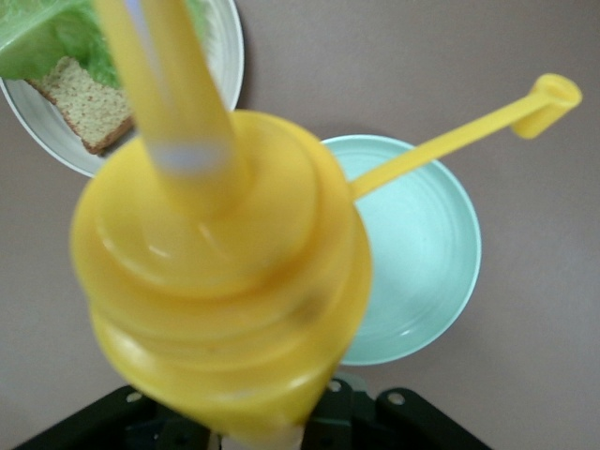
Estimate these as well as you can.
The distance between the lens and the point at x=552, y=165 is 11.7 inches.
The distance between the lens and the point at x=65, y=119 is 11.3 inches.
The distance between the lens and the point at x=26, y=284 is 14.1 inches.
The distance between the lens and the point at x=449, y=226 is 11.9 inches.
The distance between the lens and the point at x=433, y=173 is 11.3 inches.
